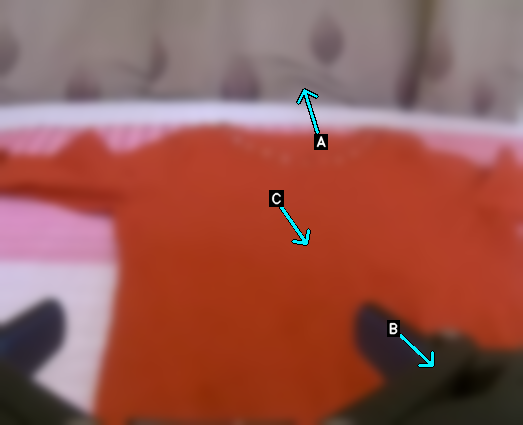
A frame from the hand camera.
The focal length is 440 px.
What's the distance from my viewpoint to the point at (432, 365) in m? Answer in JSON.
{"answer_m": 0.085}
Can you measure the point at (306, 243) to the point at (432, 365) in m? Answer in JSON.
{"answer_m": 0.285}
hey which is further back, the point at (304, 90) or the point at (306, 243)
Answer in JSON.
{"answer": "point at (304, 90)"}
